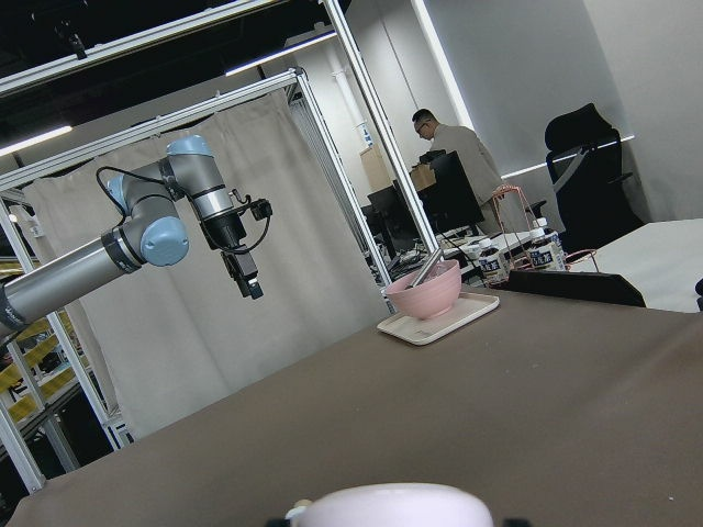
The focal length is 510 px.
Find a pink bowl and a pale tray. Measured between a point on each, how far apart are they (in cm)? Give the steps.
Pink bowl: pixel (435, 295), depth: about 117.9 cm
Pale tray: pixel (419, 332), depth: about 115.2 cm
Offset across the image: about 9.1 cm
Depth offset = 117.9 - 115.2 = 2.7 cm
Distance = sqrt(offset across the image^2 + depth offset^2) = sqrt(9.1^2 + 2.7^2) = 9.5 cm
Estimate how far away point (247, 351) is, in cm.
192.4
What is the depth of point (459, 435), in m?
0.656
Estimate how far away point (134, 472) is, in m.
1.050
